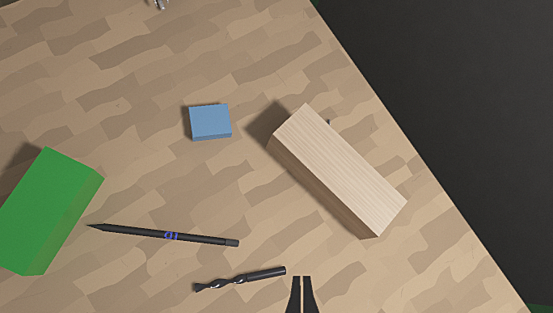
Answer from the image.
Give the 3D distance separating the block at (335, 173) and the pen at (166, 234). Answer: Roughly 171 mm
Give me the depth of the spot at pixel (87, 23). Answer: Roughly 435 mm
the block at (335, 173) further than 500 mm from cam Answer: No
